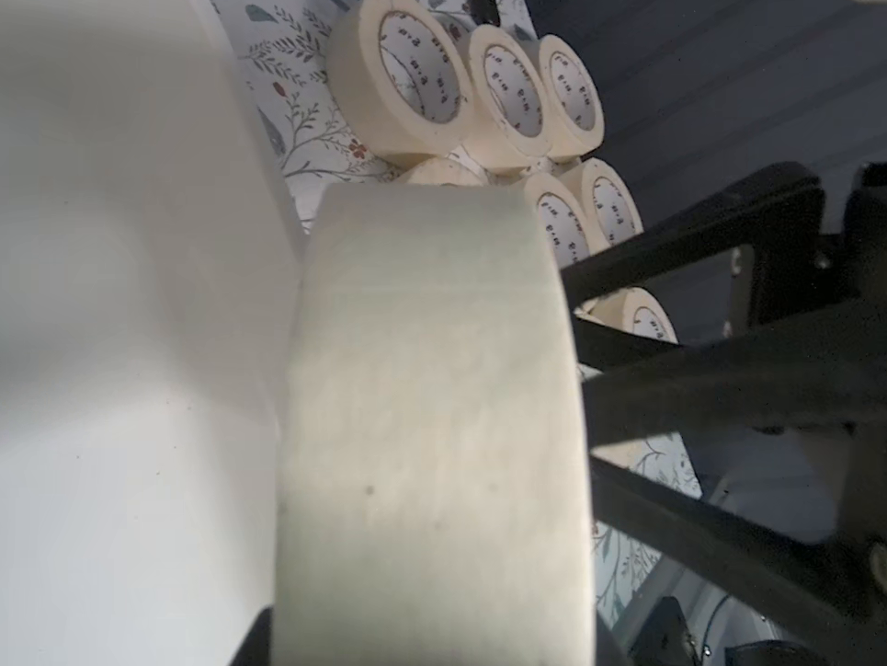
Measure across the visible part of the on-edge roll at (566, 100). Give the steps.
Real size ~ 11.9 cm
Edges: (551, 35), (580, 154)
Apparent size = sqrt((580 - 551)**2 + (154 - 35)**2) = 122 px
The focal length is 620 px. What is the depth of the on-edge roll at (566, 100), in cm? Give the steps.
Distance = focal length * real size / apparent size = 620 * 11.9 / 122 = 60.5 cm
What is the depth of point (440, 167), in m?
0.42
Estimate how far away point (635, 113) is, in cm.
73.1
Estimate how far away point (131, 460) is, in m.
0.26
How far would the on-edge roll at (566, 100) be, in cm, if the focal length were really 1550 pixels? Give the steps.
Distance = focal length * real size / apparent size = 1550 * 11.9 / 122 = 151.2 cm
